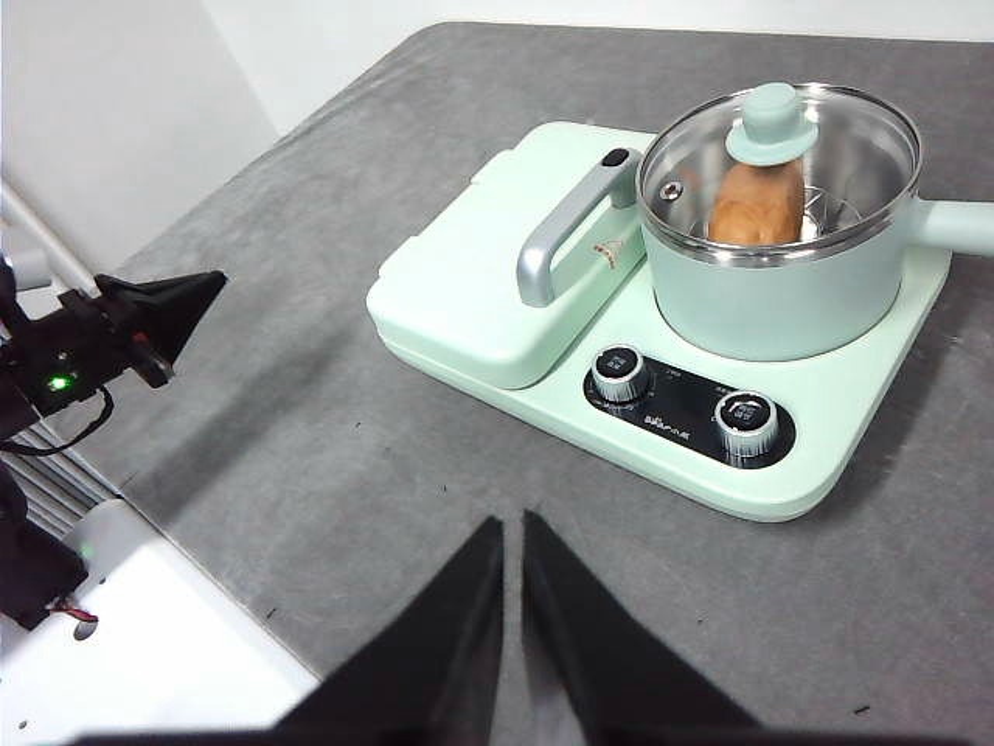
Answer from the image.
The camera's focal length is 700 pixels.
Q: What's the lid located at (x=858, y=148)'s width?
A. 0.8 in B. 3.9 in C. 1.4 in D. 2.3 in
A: B
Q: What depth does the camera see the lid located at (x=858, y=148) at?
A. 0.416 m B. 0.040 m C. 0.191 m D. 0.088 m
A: A
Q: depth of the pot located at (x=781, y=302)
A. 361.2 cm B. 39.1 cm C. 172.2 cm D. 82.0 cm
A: B
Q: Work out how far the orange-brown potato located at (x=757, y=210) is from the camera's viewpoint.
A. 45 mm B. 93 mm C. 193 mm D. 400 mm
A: D
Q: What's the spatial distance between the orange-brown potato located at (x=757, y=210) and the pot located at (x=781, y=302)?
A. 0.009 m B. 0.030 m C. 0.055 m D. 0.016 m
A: C
